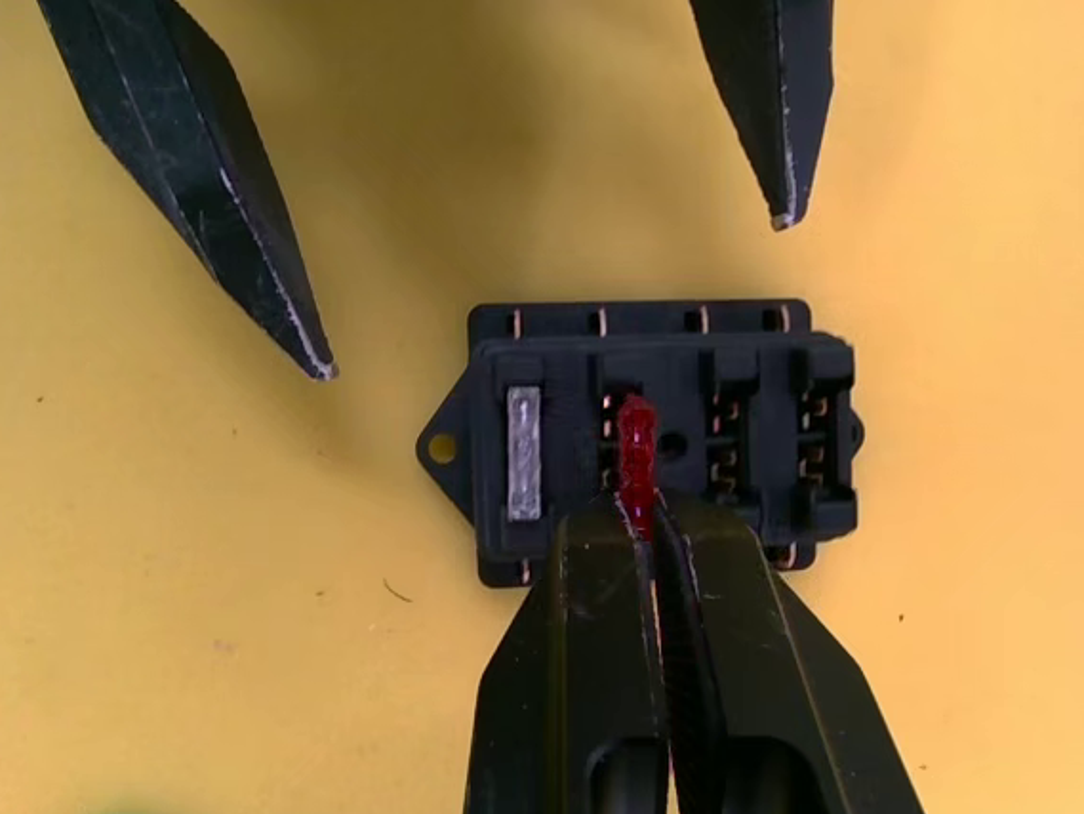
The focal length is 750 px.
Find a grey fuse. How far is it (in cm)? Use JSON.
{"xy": [522, 452], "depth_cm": 12.2}
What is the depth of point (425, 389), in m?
0.140
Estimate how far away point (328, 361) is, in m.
0.104
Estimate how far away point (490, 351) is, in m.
0.123
